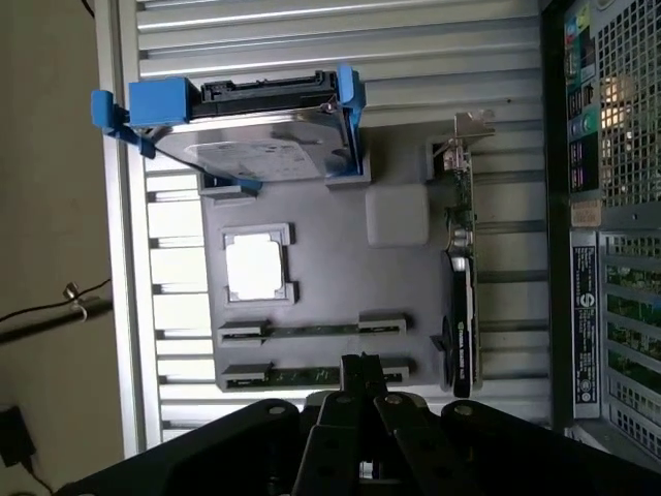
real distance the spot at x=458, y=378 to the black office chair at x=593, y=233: no black office chair in this image
the ram at x=300, y=376 camera range: 12.7in
viewer distance to the spot at x=400, y=361: 12.5in
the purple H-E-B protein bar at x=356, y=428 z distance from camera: purple H-E-B protein bar not visible
depth at the card at x=462, y=309: 9.7in
